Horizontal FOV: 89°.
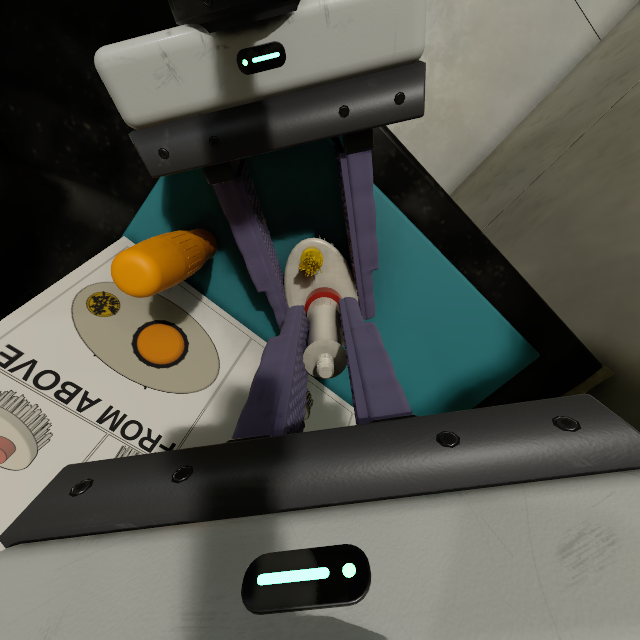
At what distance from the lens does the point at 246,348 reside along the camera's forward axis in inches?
10.32

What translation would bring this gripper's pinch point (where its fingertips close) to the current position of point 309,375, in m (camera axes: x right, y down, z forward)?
(-0.012, 0.050, 0.079)

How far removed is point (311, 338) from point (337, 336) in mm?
14

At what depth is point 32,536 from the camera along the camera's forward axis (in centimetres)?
6.4

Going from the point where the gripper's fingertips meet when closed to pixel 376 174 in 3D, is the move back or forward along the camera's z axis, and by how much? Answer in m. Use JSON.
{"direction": "forward", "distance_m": 0.031}

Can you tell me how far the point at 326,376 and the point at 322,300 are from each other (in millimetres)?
72

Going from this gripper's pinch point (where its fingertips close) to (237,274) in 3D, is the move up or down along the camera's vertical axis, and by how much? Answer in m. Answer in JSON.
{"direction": "up", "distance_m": 0.036}

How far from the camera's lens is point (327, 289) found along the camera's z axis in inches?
8.77

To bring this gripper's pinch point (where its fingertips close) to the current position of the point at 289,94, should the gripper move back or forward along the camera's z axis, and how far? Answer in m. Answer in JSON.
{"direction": "back", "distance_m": 0.074}

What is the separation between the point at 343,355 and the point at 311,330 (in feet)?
0.10

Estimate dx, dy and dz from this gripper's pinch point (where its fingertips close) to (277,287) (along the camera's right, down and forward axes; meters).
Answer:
(-0.031, -0.021, 0.009)

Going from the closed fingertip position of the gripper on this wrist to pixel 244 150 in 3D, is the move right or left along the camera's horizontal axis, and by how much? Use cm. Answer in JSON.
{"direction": "left", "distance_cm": 3.7}

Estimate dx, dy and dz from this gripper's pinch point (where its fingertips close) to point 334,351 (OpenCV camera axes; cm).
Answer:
(0.4, 1.6, -5.1)

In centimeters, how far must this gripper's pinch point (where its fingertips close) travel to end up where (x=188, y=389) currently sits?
10.6

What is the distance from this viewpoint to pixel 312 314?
0.652 feet

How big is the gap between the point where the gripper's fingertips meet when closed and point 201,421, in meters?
0.11

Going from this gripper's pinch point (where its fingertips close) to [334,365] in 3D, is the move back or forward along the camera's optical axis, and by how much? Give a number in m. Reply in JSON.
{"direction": "back", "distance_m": 0.048}

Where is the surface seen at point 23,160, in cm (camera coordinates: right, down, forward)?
(-21.6, -11.6, 23.6)

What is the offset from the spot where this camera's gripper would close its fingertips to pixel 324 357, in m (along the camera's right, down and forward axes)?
(-0.001, 0.018, -0.055)

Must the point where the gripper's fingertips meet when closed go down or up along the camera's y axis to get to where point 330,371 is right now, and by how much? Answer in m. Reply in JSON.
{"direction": "down", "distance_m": 0.024}
